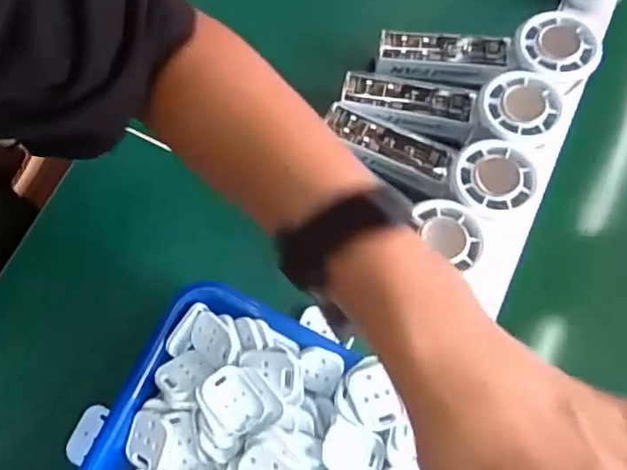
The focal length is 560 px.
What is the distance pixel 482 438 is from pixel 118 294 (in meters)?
0.303

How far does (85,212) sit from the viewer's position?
0.431 m

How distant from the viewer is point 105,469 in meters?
0.363

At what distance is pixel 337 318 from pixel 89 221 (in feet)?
0.766

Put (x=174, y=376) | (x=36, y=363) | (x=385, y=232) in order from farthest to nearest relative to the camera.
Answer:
(x=36, y=363) → (x=174, y=376) → (x=385, y=232)

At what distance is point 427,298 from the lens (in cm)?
24.4

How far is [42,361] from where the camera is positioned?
41.2 centimetres

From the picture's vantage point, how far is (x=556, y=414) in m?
0.236

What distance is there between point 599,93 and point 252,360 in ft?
4.503

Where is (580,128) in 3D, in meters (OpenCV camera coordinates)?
(0.650, -0.269, 1.533)

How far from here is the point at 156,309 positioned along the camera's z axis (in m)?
0.440

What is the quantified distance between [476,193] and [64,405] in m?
0.334

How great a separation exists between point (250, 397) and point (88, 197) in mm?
206

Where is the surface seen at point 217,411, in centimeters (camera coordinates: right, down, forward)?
(-6.3, 11.3, 36.1)

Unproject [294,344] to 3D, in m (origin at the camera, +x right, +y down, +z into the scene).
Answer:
(-0.015, 0.073, 0.385)

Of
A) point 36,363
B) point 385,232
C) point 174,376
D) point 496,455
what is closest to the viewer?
point 496,455

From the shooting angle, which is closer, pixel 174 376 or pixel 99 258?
pixel 174 376

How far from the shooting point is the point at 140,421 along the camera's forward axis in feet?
1.200

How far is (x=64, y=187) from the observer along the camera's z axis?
0.425m

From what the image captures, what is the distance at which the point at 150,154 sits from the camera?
43.8cm

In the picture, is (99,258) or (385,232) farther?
(99,258)

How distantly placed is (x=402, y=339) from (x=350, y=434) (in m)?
0.158
